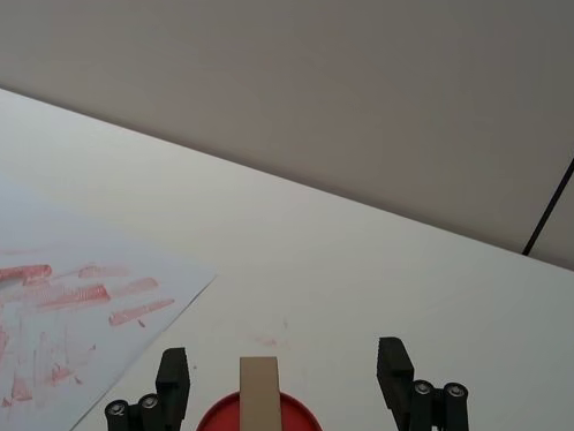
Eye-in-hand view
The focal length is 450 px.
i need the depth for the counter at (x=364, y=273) around 350 millimeters
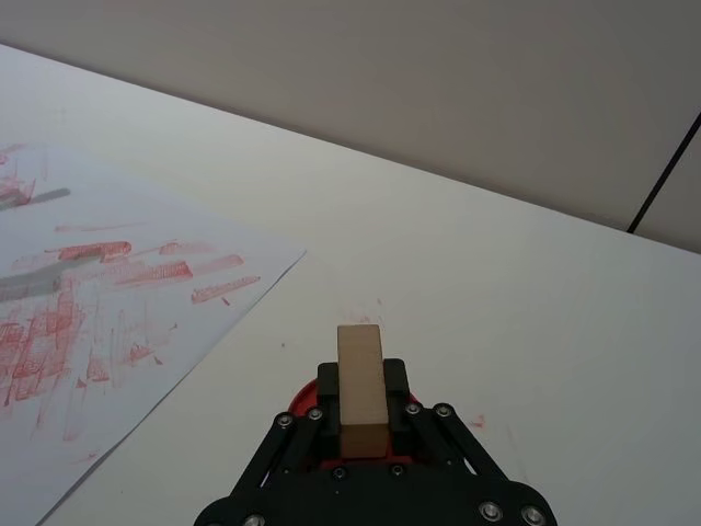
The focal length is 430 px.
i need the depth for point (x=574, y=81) around 321 millimeters
